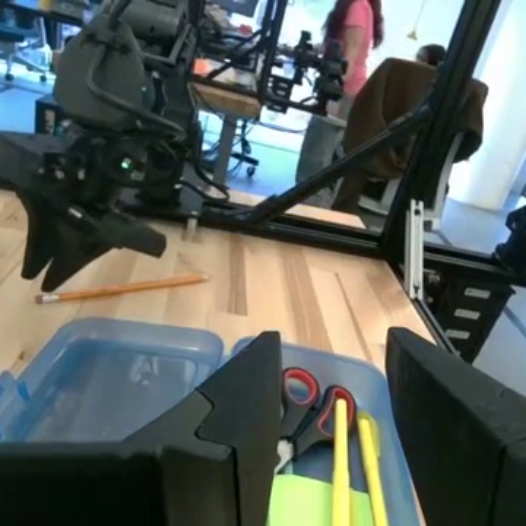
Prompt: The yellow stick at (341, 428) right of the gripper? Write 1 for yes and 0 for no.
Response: 1

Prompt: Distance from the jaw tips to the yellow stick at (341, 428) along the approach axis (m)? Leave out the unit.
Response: 0.212

